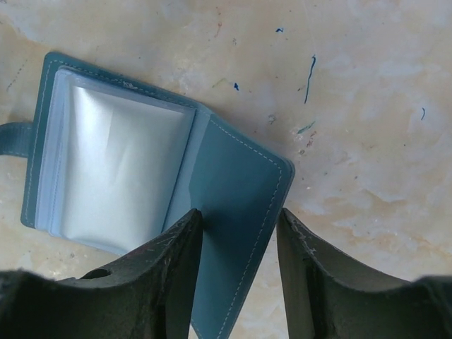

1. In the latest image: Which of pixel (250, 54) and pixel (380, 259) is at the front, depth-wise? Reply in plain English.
Looking at pixel (250, 54) and pixel (380, 259), the camera sits closer to pixel (250, 54).
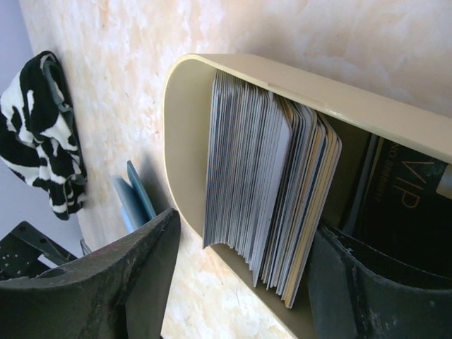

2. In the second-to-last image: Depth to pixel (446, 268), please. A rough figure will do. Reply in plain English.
The estimated depth of pixel (446, 268) from the camera is 19 cm.
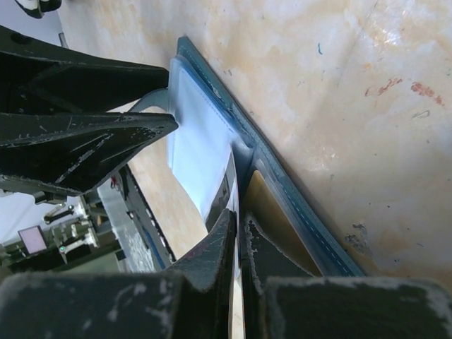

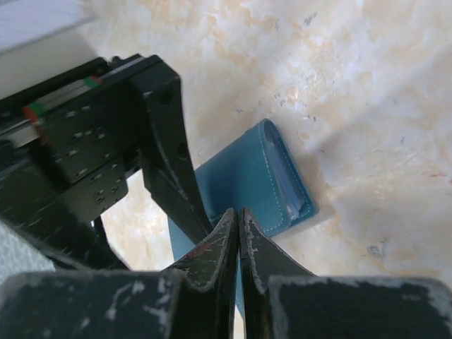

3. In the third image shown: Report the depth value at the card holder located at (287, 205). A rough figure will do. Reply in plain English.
The card holder located at (287, 205) sits 12 cm from the camera.
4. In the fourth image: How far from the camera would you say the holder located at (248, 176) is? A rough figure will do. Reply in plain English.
The holder located at (248, 176) appears at a camera distance of 20 cm.
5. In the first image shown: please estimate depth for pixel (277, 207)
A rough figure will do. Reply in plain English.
The range from the camera to pixel (277, 207) is 12 cm.
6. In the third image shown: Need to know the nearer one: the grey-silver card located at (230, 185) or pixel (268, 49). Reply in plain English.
Comparing the grey-silver card located at (230, 185) with pixel (268, 49), the nearer to the camera is pixel (268, 49).
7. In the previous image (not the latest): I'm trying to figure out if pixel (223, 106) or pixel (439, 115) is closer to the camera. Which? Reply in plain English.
Of pixel (223, 106) and pixel (439, 115), nearest the camera position is pixel (439, 115).
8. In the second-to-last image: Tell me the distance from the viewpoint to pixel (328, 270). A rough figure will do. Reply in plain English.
The range from the camera to pixel (328, 270) is 11 cm.
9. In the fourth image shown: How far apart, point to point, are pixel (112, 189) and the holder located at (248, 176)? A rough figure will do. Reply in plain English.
The 3D distance between pixel (112, 189) and the holder located at (248, 176) comes to 8 cm.
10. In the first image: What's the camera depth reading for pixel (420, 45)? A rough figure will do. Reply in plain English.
In camera coordinates, pixel (420, 45) has a depth of 15 cm.
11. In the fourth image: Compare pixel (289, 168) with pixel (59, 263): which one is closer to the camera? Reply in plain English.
Comparing pixel (289, 168) with pixel (59, 263), the nearer to the camera is pixel (59, 263).
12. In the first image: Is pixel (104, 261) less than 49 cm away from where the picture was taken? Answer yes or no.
Yes
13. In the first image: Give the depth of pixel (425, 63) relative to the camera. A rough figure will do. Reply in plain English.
From the lens, pixel (425, 63) is about 15 cm away.
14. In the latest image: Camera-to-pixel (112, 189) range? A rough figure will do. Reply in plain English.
The z-distance from the camera to pixel (112, 189) is 19 cm.
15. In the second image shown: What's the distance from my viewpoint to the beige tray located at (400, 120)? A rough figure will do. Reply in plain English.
The z-distance from the camera to the beige tray located at (400, 120) is 9 cm.
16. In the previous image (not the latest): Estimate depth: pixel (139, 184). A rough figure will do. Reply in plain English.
Pixel (139, 184) is at a depth of 42 cm.
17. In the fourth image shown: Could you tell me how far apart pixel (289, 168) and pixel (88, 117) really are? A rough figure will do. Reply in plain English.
The vector from pixel (289, 168) to pixel (88, 117) has a length of 12 cm.
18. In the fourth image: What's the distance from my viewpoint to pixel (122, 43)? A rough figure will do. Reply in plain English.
The scene depth at pixel (122, 43) is 35 cm.
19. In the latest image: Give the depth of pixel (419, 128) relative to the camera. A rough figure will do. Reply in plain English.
Looking through the camera, pixel (419, 128) is about 16 cm away.
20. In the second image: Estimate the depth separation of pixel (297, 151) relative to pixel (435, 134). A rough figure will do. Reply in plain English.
Measured from the camera, pixel (297, 151) sits behind pixel (435, 134) by 3 cm.
